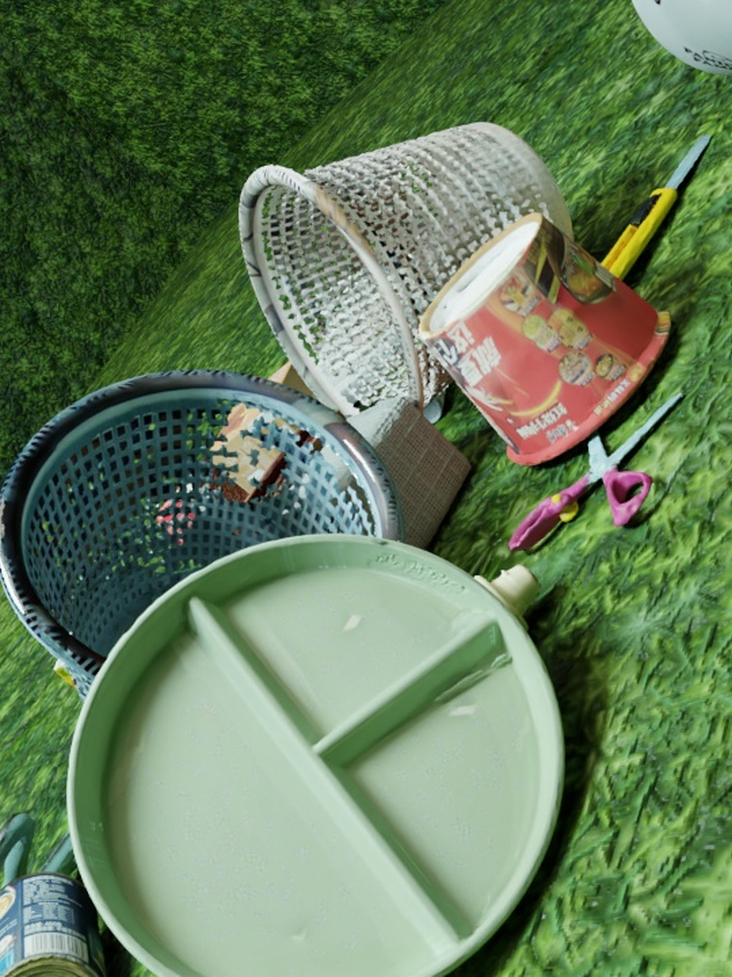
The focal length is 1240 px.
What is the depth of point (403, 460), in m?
0.828
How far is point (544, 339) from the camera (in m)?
0.742
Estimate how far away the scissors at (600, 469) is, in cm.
71.3
